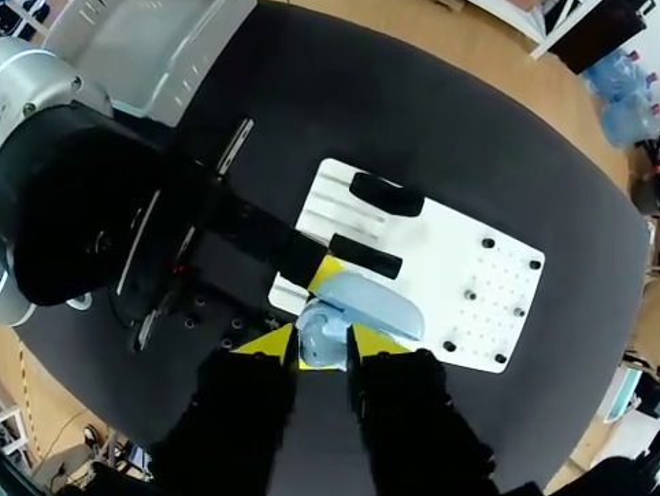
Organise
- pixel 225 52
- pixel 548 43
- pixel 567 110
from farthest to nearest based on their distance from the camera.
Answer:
pixel 567 110 → pixel 548 43 → pixel 225 52

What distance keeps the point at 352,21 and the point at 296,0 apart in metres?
0.313

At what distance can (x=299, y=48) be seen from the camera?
11.22 inches

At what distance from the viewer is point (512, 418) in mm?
302

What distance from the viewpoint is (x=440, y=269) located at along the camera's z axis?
287 millimetres

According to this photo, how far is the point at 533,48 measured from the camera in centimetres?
104.4

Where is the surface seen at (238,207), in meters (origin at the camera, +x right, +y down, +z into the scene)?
(-0.039, -0.017, 0.120)

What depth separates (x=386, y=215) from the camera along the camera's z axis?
0.284 metres

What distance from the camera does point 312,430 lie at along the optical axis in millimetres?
294

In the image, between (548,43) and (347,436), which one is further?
(548,43)

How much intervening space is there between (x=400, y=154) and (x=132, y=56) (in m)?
0.403

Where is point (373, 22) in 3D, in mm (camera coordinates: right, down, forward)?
(200, -1035, 1031)

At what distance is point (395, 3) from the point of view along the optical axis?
1029mm

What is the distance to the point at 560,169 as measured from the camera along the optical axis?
298 mm

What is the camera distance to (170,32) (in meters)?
0.277

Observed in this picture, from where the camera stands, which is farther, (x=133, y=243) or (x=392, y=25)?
(x=392, y=25)

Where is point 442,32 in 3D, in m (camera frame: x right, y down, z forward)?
(0.554, -1.035, 1.038)

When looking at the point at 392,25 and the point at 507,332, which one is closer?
the point at 507,332

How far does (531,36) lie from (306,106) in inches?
61.15

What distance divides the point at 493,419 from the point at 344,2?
1.603 metres

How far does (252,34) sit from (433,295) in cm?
37.7

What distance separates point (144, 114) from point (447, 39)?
141.5 centimetres

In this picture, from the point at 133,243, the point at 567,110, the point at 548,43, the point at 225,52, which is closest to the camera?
the point at 133,243
